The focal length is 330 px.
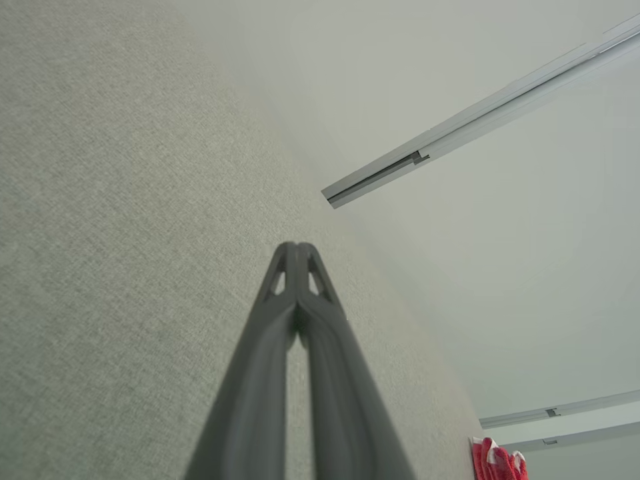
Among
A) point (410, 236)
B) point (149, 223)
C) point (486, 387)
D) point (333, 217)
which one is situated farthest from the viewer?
point (486, 387)

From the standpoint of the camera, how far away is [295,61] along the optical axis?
646 millimetres

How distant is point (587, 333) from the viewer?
0.927 m

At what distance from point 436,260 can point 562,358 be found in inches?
20.47

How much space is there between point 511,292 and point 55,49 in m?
1.015

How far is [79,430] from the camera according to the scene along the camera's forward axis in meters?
0.131

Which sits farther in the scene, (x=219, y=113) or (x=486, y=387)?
(x=486, y=387)

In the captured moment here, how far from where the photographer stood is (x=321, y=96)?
0.679 meters

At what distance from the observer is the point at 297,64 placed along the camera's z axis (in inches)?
25.51

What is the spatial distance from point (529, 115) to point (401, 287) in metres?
0.513

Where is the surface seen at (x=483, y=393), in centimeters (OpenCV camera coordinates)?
(54.9, 51.7, 112.7)

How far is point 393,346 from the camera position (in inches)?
16.83

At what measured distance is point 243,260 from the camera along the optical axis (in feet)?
0.829

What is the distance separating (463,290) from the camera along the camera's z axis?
918 mm

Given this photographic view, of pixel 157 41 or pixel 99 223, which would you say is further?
pixel 157 41

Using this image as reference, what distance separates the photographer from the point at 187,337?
7.41 inches

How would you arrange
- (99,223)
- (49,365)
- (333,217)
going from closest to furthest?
(49,365) → (99,223) → (333,217)

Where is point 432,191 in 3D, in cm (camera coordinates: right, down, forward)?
(26.2, -11.5, 77.5)

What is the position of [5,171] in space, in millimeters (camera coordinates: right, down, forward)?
(-150, -32, 142)

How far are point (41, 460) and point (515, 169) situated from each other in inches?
33.05

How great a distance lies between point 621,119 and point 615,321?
21.93 inches

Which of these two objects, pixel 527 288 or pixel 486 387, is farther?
pixel 486 387

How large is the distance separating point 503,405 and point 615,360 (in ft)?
1.203
